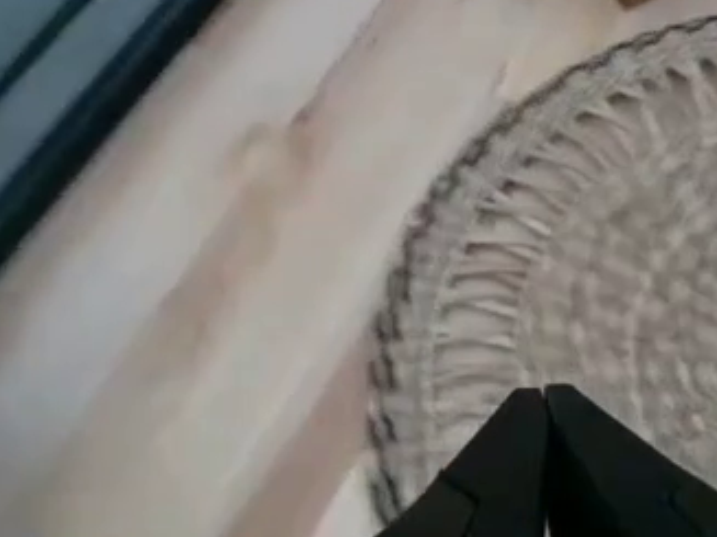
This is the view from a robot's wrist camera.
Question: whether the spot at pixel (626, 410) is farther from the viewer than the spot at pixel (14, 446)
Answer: no

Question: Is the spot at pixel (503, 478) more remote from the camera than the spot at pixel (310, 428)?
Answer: no

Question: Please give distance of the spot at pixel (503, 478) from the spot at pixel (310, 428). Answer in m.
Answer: 0.244 m

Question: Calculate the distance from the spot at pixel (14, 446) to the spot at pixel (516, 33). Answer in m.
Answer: 0.317 m

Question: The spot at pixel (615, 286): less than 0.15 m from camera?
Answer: no

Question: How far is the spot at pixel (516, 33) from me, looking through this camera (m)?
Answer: 0.371 m

